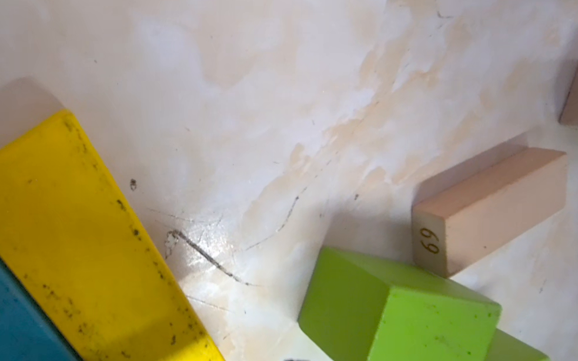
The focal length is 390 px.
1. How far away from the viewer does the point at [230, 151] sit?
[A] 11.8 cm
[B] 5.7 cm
A
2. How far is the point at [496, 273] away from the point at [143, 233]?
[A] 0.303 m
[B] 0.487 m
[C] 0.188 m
C
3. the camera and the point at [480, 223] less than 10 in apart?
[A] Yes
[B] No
A
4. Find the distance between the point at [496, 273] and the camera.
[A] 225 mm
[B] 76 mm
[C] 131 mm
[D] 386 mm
A
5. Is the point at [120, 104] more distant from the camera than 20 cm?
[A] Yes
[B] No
B
